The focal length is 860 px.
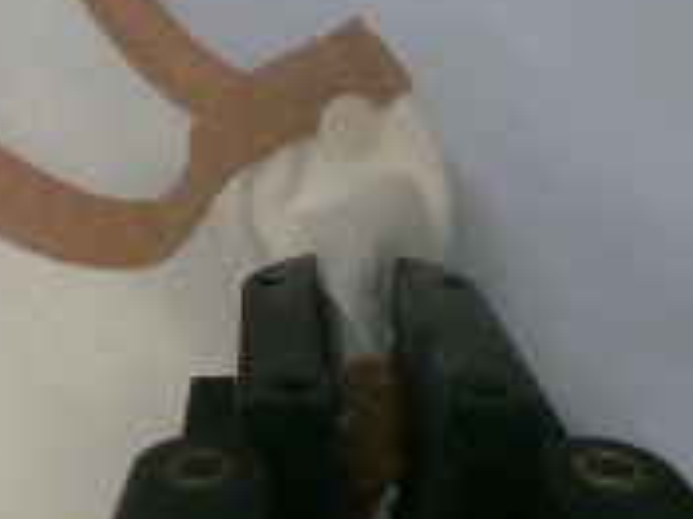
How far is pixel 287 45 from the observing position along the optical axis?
0.153m

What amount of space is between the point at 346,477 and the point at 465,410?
0.057 feet

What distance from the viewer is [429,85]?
15.1cm

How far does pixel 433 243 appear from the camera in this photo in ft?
0.365

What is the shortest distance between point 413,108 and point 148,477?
2.44 inches

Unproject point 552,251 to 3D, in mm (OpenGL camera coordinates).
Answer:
(32, 1, -137)

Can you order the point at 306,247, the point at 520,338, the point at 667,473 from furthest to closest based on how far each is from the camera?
1. the point at 520,338
2. the point at 306,247
3. the point at 667,473

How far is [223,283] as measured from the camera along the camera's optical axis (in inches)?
4.37

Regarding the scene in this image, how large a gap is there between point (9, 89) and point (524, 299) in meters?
0.092

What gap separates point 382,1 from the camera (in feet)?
0.522

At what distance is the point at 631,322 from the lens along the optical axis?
5.21 inches

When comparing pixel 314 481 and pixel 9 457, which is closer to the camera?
pixel 314 481

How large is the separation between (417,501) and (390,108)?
0.165 ft

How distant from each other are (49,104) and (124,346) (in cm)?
4.8

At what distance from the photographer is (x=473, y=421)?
0.075 metres

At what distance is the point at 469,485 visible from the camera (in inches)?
2.99

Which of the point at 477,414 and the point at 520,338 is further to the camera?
the point at 520,338

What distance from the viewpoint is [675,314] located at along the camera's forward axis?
5.26 inches

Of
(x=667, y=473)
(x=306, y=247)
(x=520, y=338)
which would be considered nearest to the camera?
(x=667, y=473)

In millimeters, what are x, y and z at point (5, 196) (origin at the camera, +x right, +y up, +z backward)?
(-55, 10, -134)

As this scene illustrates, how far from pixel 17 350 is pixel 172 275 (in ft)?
0.087

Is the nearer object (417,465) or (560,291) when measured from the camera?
(417,465)

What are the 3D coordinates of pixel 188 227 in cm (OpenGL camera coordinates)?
(-2.2, 0.4, -11.8)
